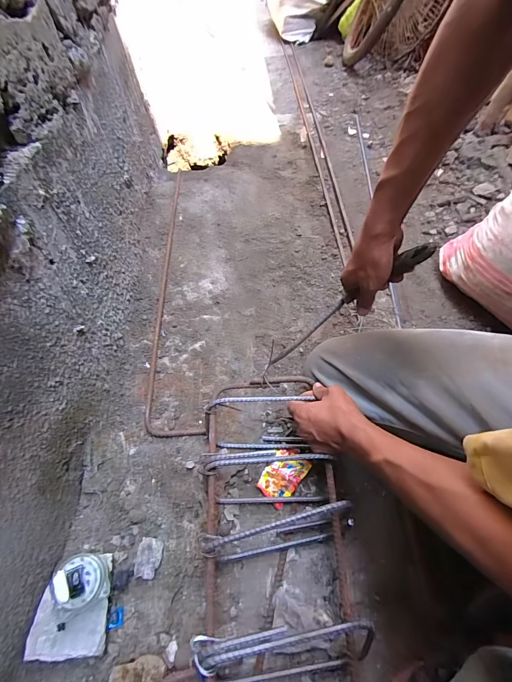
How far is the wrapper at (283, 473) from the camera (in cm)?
55.3
